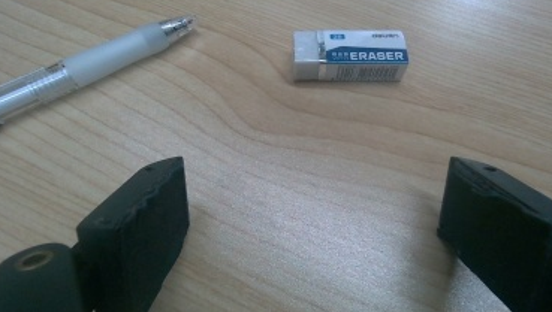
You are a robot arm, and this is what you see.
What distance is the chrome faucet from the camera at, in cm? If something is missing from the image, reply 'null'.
null
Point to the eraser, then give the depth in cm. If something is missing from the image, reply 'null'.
(350,54), 12.2 centimeters
